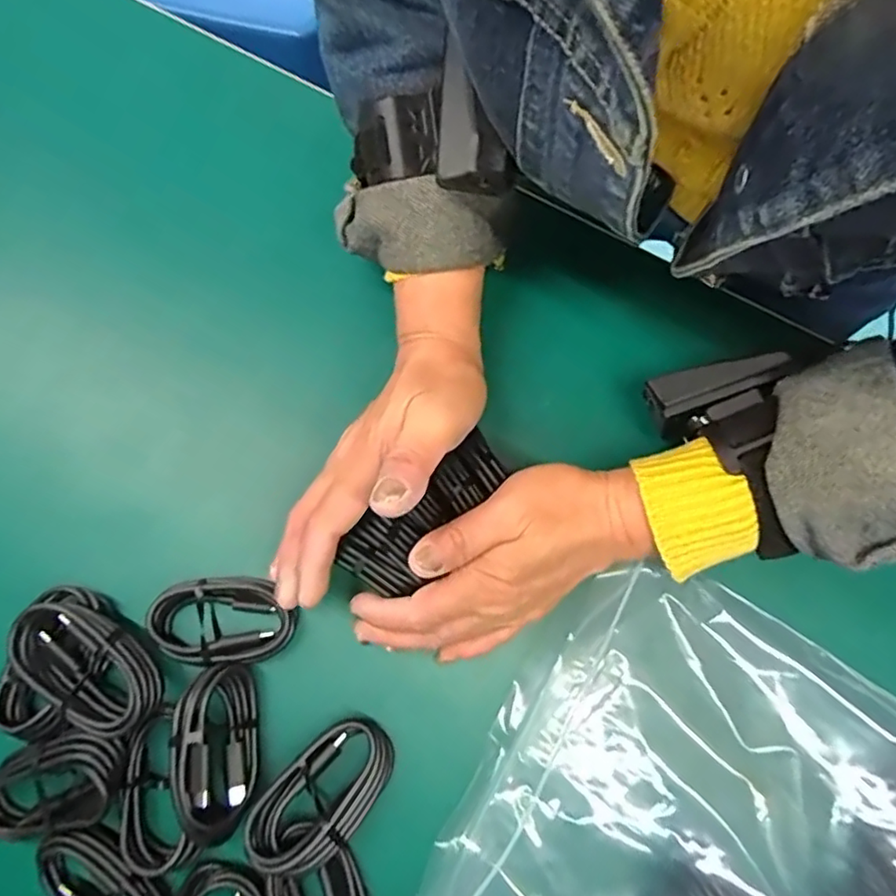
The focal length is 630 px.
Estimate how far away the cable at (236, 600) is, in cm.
32.8
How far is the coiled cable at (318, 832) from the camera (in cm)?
30.4
